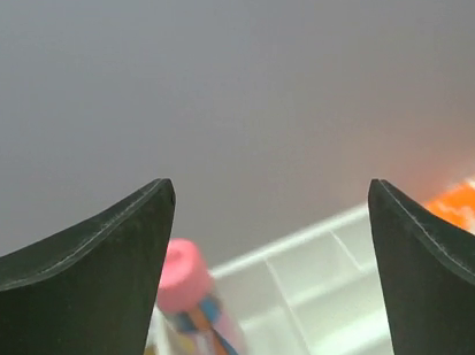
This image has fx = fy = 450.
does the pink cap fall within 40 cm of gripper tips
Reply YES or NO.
YES.
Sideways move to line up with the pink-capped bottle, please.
Left 5.1 cm.
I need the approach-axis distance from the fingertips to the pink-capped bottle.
Approx. 1.0 cm.
